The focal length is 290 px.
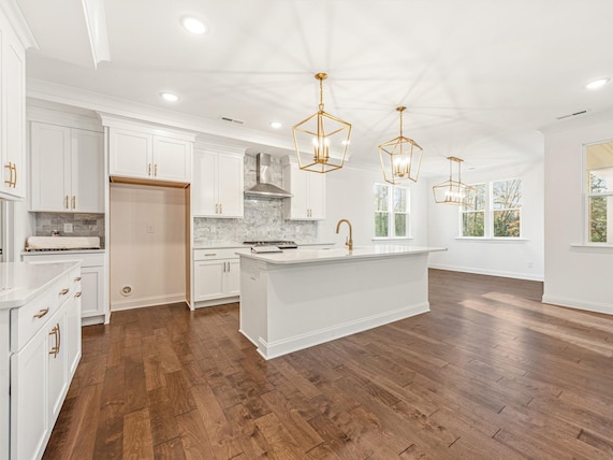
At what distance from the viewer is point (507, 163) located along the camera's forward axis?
653 cm

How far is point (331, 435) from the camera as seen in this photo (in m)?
1.65

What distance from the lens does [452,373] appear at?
230 cm

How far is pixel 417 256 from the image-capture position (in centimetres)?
387

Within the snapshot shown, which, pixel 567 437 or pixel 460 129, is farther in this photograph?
pixel 460 129

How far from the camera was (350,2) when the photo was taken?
2.02 metres

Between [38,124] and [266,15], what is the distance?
3.17 m

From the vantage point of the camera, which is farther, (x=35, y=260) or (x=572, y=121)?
(x=572, y=121)

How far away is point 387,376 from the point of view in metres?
2.27

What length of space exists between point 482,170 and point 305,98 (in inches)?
229

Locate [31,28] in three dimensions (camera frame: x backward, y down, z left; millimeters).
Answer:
(-2237, -1484, 2019)

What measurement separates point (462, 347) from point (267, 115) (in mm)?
3646

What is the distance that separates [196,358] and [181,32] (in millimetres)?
2776

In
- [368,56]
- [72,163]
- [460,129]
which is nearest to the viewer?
[368,56]

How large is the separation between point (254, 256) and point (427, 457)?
6.37 ft

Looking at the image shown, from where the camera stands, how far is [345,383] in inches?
86.6

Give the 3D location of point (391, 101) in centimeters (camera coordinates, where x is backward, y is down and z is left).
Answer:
(-352, -158, -105)

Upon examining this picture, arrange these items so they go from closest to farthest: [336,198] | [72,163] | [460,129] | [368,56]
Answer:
[368,56] < [72,163] < [460,129] < [336,198]

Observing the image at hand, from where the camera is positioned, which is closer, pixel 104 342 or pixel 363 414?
pixel 363 414

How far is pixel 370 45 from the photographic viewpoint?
2460 millimetres

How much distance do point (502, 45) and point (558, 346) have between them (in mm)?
2870

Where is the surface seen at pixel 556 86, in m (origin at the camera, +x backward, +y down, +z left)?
(-3.08, -1.59, -2.77)

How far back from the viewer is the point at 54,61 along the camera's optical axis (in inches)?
111
